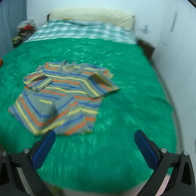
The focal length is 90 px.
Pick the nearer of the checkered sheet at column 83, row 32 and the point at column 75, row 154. The point at column 75, row 154
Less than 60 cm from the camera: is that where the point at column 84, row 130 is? Yes
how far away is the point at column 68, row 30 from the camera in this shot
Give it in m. 1.131 m
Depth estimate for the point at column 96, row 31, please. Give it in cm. 112.8 cm
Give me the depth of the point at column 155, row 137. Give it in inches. 9.4 in
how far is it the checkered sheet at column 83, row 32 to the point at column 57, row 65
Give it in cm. 105.1 cm
